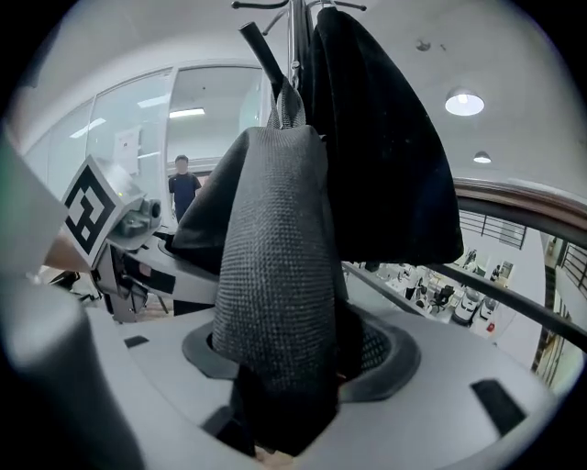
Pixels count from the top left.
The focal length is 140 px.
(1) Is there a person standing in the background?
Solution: Yes, a person in a dark top is standing in the background on the left.
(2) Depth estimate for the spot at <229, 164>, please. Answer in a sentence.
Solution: It's about 9.3 cm away.
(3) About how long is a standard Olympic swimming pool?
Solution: An Olympic swimming pool is 50 metres long.
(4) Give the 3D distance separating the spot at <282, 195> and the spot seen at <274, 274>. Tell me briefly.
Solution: roughly 3.8 cm
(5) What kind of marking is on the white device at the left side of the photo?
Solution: It has a blocky black-and-white square marker on it.
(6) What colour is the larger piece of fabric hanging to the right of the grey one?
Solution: It is black.
